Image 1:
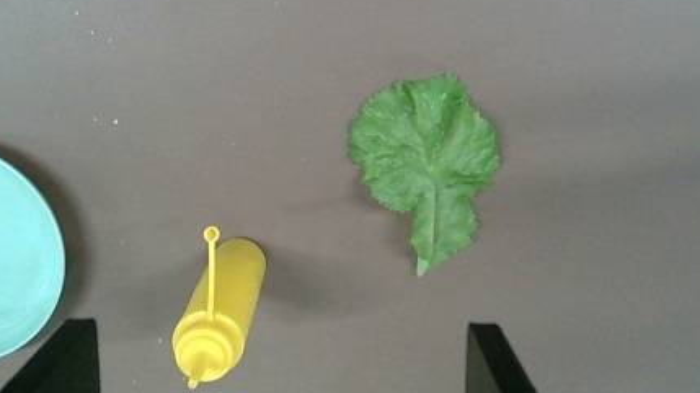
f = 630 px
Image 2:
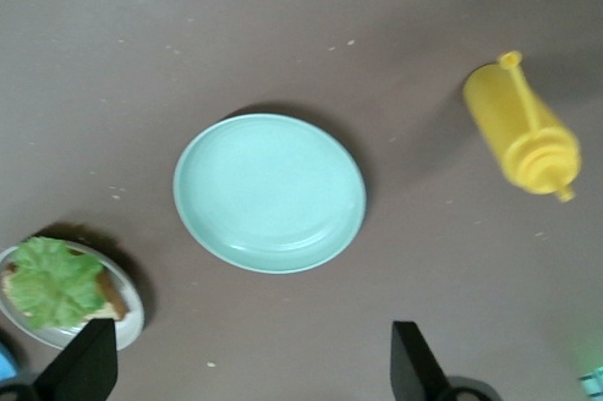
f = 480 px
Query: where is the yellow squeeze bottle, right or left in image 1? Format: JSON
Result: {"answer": "left"}
